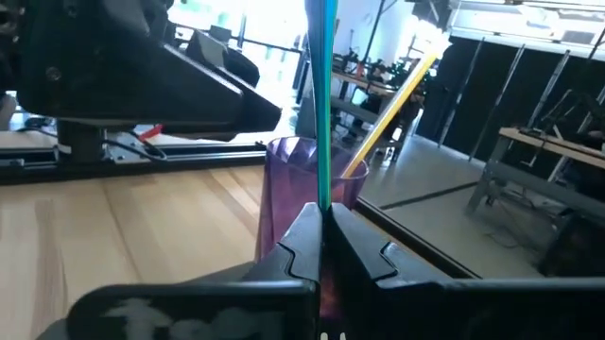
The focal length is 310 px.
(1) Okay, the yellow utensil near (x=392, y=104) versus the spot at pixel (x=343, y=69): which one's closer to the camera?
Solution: the yellow utensil near (x=392, y=104)
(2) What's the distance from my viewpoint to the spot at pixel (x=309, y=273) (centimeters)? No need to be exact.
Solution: 6cm
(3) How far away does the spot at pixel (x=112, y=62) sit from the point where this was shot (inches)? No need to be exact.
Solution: 4in
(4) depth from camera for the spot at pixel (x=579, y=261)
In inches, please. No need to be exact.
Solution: 78in
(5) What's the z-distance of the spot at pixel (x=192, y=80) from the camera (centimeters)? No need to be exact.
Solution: 11cm
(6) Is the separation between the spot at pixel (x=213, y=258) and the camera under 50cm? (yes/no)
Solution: yes
